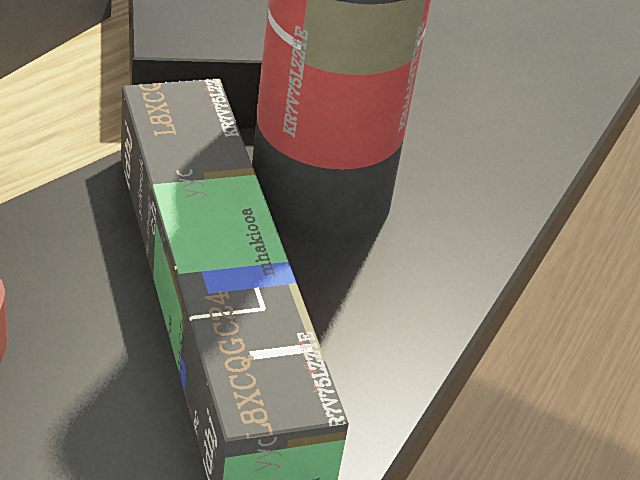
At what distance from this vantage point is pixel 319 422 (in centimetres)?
43.9

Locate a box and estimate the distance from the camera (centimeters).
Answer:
(227,290), 47.9 centimeters

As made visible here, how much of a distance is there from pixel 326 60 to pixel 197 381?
126 mm

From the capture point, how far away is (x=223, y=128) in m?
0.55

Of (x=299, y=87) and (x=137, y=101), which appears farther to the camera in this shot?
(x=137, y=101)

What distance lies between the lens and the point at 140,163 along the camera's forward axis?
1.754ft

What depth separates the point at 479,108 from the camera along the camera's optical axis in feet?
2.10

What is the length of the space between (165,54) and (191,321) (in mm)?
158

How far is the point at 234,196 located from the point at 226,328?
0.224 ft

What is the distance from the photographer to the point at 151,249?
53.1cm

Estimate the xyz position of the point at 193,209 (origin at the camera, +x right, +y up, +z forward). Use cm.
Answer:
(-4.7, 1.1, 50.8)

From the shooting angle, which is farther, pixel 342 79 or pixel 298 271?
pixel 298 271

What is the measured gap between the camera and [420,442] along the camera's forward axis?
50.7cm

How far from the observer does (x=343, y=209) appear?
549 mm

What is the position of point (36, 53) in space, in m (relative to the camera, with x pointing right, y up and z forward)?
(-0.129, 0.085, 0.629)

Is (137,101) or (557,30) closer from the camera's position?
(137,101)

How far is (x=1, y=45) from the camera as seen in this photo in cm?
60.6
